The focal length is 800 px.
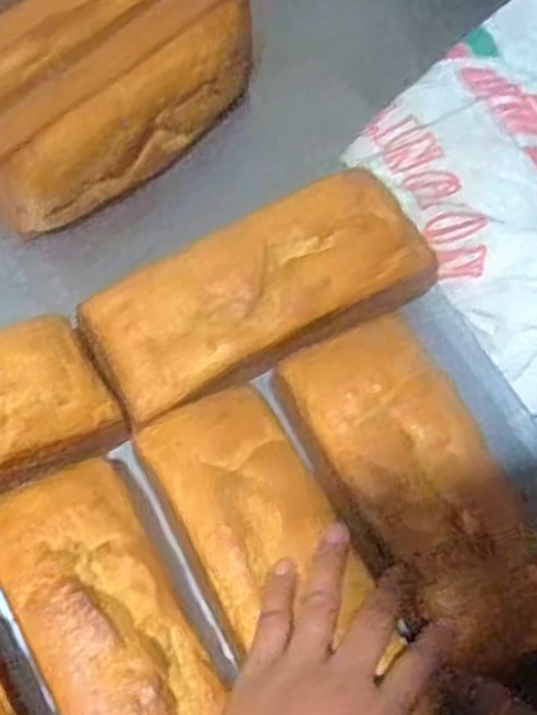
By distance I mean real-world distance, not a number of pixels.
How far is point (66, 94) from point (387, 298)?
0.231 metres

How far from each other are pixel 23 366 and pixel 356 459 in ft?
0.621

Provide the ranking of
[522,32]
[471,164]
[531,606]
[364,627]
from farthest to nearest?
[522,32] > [471,164] > [531,606] > [364,627]

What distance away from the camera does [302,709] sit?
0.328 meters

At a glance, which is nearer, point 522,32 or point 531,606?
point 531,606

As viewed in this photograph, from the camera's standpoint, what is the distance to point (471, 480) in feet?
1.447

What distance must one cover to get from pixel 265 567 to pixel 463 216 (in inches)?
11.45

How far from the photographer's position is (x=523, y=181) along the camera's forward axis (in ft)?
1.992

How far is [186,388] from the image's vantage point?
1.512 ft

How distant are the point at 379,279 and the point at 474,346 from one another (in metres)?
0.092

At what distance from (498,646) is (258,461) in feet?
0.501

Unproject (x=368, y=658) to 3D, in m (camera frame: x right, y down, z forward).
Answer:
(0.045, 0.135, 0.350)

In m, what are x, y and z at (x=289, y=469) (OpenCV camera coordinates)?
(0.011, 0.062, 0.434)

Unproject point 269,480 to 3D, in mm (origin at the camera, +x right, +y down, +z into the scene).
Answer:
(0, 67, 426)

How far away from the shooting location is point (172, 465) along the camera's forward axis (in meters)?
0.428

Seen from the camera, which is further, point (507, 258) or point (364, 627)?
point (507, 258)

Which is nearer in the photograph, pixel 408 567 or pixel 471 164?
pixel 408 567

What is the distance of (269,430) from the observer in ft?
1.484

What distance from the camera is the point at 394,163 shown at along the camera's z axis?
0.614 m

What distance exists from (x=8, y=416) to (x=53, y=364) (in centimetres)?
4.1

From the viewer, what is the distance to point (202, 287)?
0.486 metres

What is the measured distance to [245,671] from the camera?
0.351 metres

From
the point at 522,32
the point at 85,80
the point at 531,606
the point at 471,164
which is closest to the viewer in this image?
the point at 531,606
